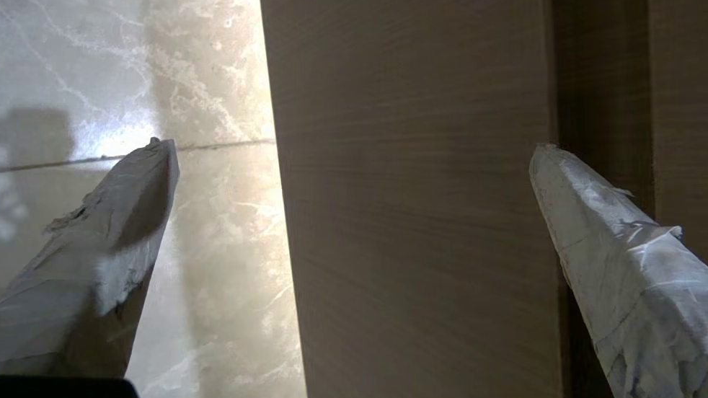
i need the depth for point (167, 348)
I'd estimate 56.5 centimetres.
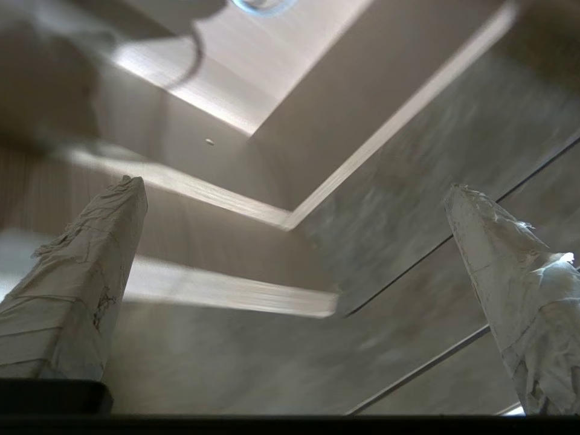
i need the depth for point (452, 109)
I'd estimate 41.9 centimetres.
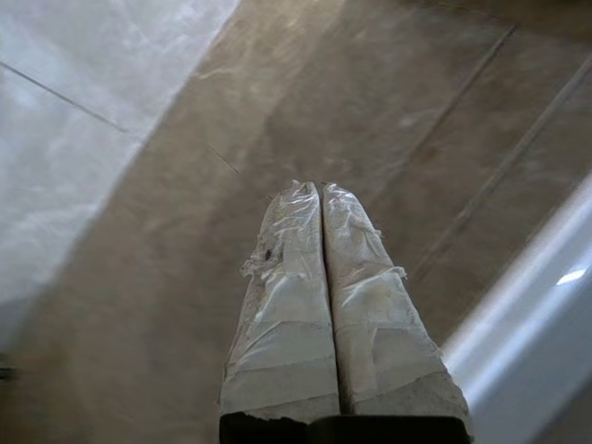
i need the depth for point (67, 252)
I'd estimate 81.0 centimetres.
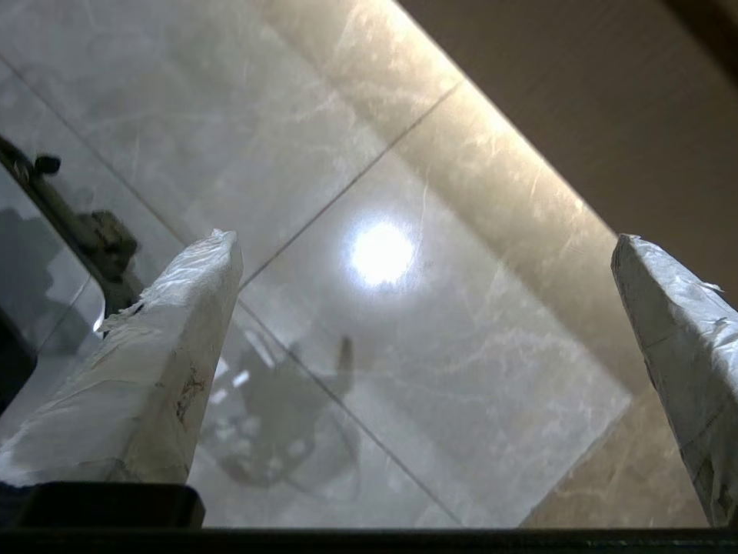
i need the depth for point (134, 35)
I'd estimate 77.8 centimetres.
